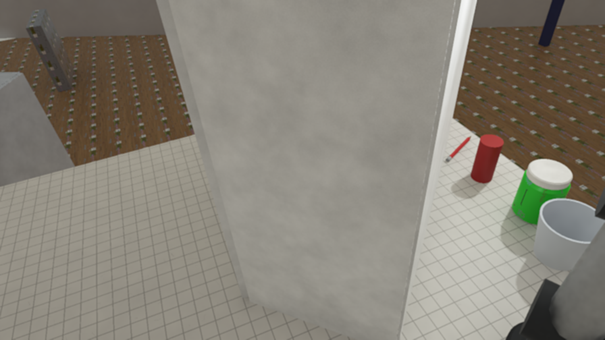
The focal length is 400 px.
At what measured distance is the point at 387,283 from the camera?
44.5 centimetres

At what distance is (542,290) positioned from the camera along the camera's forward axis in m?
0.44

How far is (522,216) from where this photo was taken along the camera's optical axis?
2.251 feet

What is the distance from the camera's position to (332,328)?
0.56m

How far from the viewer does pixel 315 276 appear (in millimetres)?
493

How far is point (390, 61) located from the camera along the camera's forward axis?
0.28 m

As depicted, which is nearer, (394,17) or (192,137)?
(394,17)

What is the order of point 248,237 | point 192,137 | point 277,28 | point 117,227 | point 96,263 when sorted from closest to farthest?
point 277,28
point 248,237
point 96,263
point 117,227
point 192,137

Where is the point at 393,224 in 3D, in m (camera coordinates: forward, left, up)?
(0.383, -0.088, -0.052)

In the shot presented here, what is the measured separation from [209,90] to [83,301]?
18.14 inches

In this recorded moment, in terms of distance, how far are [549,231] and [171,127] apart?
2491 millimetres

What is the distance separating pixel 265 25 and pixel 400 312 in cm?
35.3

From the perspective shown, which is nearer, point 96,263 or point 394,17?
point 394,17

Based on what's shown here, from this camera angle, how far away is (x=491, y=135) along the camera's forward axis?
0.74m

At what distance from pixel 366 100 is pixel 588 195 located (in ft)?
7.07

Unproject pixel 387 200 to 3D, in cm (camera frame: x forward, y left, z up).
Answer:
(36.7, -7.8, -2.8)

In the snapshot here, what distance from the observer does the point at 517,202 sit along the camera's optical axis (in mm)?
689
